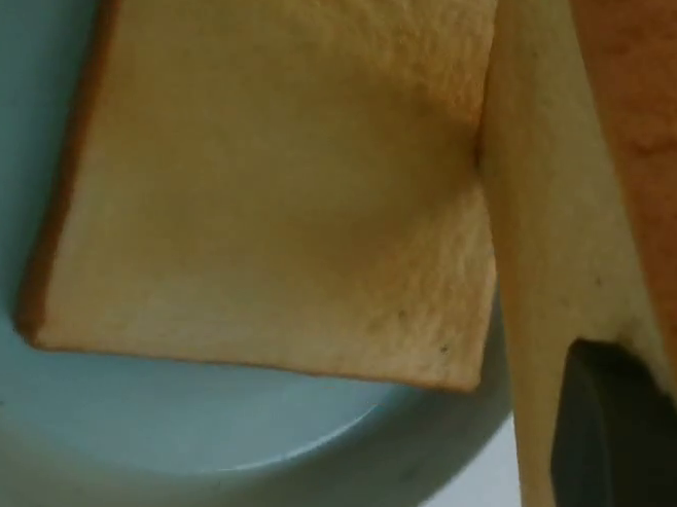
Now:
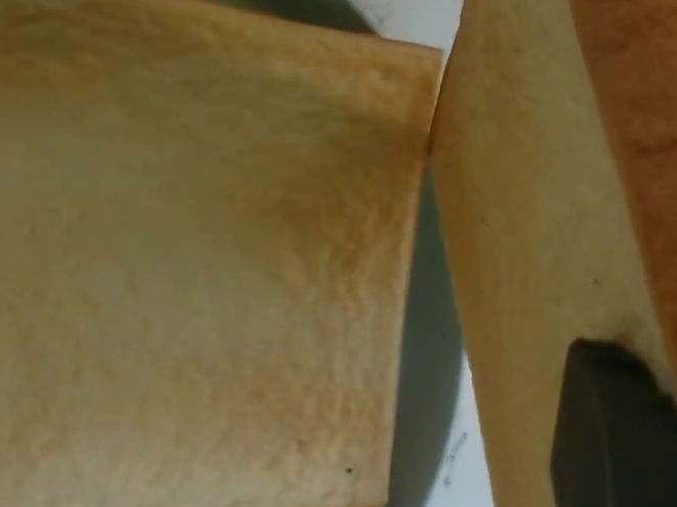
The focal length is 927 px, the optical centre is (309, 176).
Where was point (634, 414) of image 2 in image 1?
on the gripper
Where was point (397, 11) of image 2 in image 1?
out of view
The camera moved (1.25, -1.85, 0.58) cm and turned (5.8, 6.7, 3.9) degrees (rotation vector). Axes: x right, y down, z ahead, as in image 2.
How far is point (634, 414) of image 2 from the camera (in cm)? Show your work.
Same point in image 1: it moves with the camera, so can't triangulate
Estimated depth ≈ 9.7 cm
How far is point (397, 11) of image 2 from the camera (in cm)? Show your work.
Same point in image 1: out of view, so can't triangulate
Estimated depth ≈ 30.4 cm
